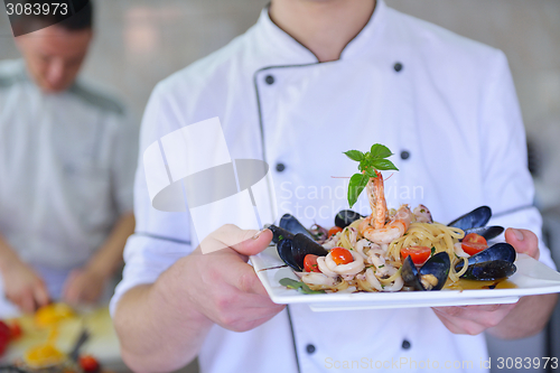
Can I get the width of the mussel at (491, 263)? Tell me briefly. Around 3.1 centimeters across.
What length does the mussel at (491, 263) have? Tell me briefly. I'd guess 5.8 centimeters.
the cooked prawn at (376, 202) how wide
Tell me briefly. 1.7 centimeters, roughly.
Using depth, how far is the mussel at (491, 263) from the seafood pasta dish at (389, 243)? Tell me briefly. Approximately 10.7 centimeters.
